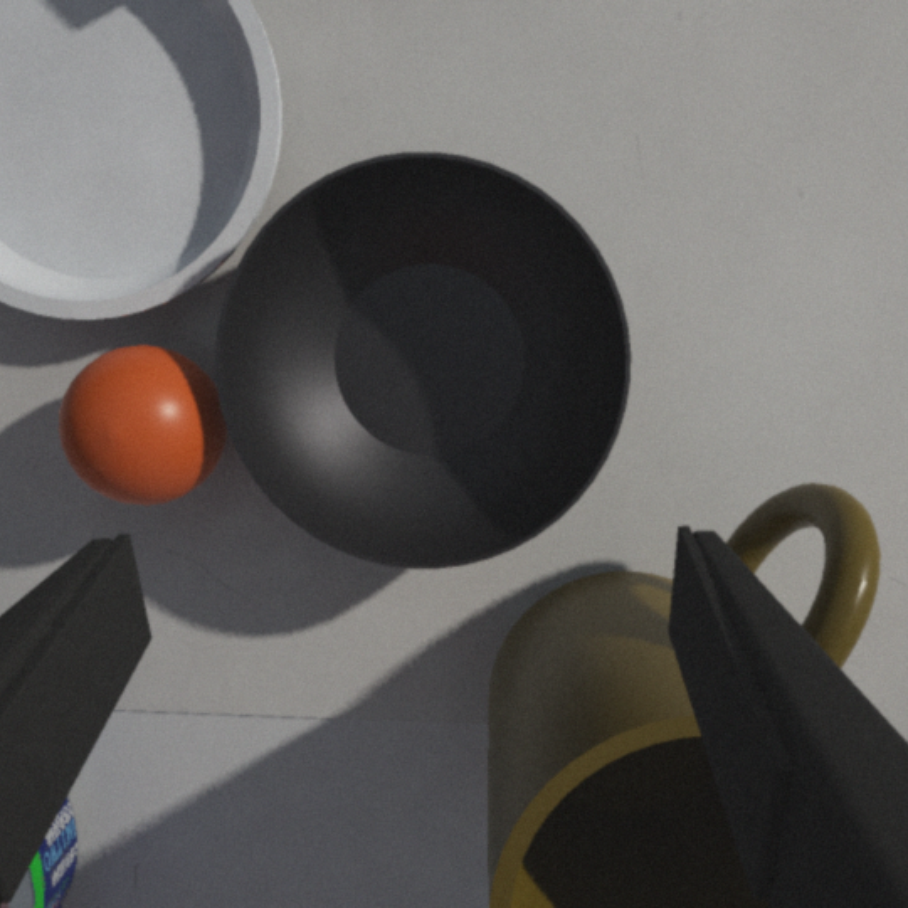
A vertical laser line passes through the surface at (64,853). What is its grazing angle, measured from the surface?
0 deg
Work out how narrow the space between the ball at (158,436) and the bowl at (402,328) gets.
0.006 meters
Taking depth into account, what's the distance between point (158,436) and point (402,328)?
0.069 meters
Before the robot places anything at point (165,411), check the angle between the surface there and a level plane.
37 deg
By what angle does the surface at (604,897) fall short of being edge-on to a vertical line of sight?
1 deg
